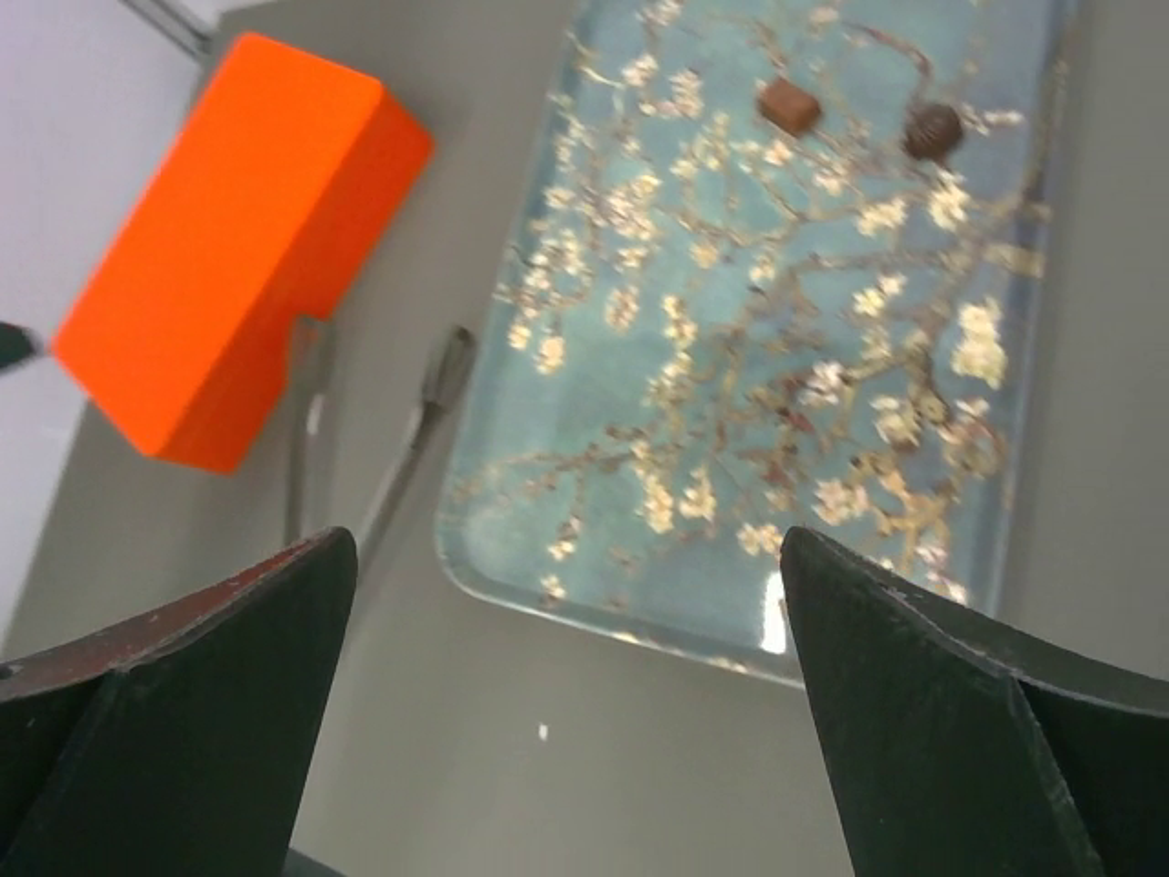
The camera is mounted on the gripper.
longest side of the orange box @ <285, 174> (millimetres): 318
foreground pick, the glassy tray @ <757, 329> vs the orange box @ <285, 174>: glassy tray
